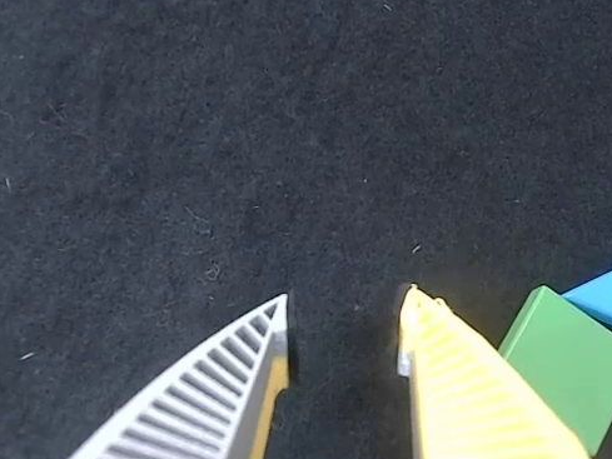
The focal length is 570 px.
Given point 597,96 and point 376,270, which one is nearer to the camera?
point 376,270

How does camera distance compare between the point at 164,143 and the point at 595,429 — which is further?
the point at 164,143

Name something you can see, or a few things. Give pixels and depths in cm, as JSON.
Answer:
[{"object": "green square", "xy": [570, 364], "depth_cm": 16.0}]

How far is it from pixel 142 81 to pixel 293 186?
6.0 cm

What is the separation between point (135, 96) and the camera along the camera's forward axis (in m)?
0.185

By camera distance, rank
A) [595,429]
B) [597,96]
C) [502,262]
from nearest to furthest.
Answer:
[595,429], [502,262], [597,96]

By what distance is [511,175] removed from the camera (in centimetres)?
18.8

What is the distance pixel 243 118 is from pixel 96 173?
48 mm

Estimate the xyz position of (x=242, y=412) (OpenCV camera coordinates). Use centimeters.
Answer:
(-1.1, 3.0, 9.6)

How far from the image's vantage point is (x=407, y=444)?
161 millimetres

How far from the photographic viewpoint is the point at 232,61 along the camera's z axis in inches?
7.56

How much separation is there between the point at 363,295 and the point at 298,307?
2.0cm

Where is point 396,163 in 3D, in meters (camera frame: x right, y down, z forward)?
(0.030, -0.022, 0.186)

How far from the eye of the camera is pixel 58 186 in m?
0.173

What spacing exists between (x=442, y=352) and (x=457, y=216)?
0.249 feet

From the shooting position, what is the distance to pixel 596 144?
0.639 ft

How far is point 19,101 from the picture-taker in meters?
0.180

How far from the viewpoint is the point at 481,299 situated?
0.572 ft
